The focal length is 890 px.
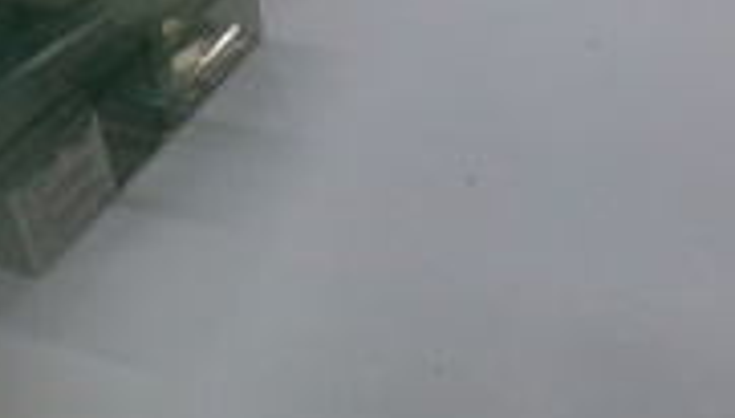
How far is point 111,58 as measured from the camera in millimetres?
230

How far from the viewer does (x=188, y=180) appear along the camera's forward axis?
0.838 feet

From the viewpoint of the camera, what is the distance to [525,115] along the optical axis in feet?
0.885

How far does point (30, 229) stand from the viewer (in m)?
0.218

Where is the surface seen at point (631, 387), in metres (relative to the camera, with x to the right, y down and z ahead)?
(0.056, 0.038, 0.199)

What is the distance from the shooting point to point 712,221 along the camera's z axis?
233 mm

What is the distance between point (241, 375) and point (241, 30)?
0.133 metres

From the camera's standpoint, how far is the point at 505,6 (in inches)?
12.42

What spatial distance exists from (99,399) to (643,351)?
0.403ft

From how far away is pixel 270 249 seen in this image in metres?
0.234

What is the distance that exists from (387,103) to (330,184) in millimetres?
41

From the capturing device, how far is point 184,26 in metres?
0.258

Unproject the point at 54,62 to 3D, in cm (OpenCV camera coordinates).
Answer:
(-7.7, -3.6, 21.1)

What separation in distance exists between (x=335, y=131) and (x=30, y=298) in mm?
100

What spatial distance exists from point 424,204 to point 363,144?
3.2cm

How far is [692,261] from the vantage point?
0.734 feet

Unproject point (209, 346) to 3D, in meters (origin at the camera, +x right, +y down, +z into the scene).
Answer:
(-0.038, 0.032, 0.211)

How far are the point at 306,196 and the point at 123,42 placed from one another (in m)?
0.066
